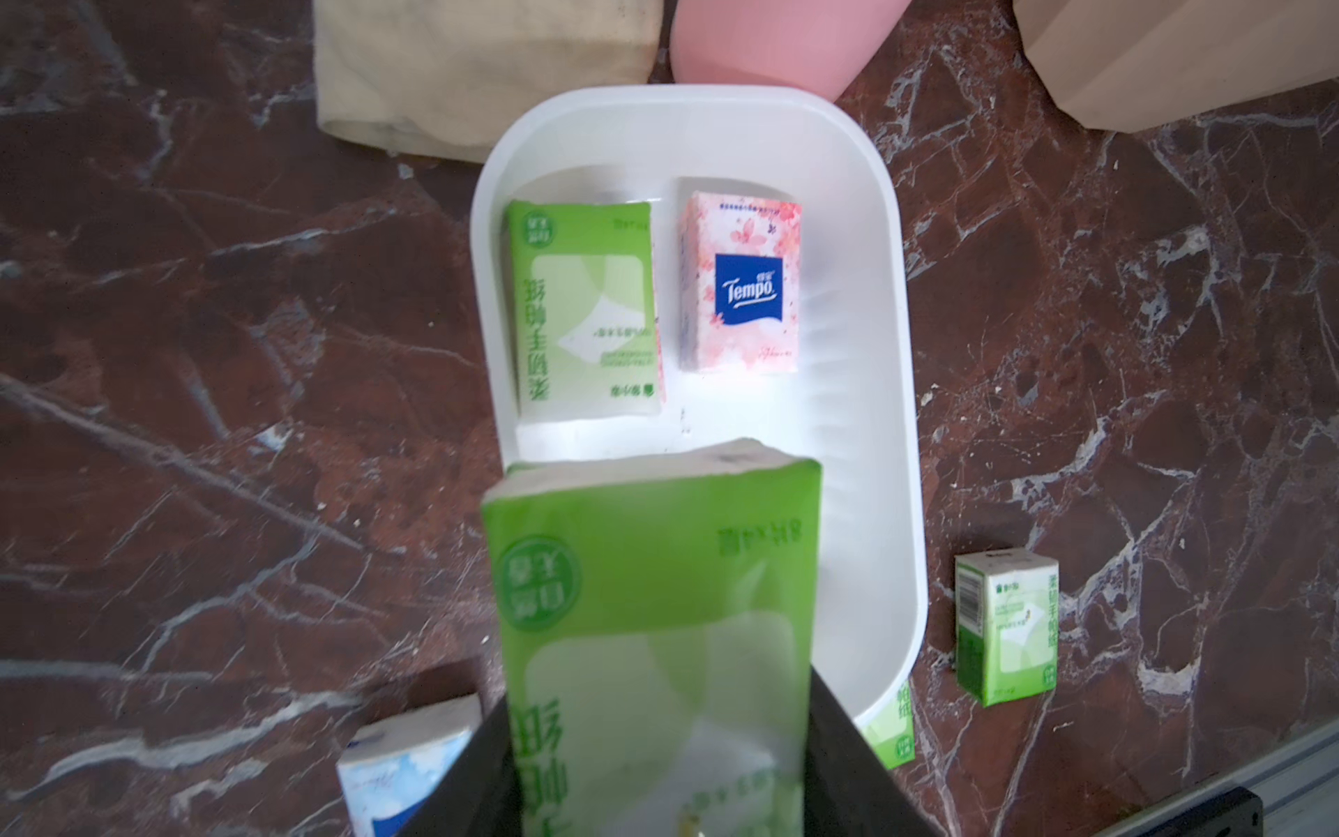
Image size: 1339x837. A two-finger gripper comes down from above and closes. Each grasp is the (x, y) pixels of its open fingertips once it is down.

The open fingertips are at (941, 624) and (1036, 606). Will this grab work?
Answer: Yes

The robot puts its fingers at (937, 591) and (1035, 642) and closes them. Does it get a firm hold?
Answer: Yes

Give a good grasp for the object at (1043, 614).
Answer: [[944, 564], [1036, 547]]

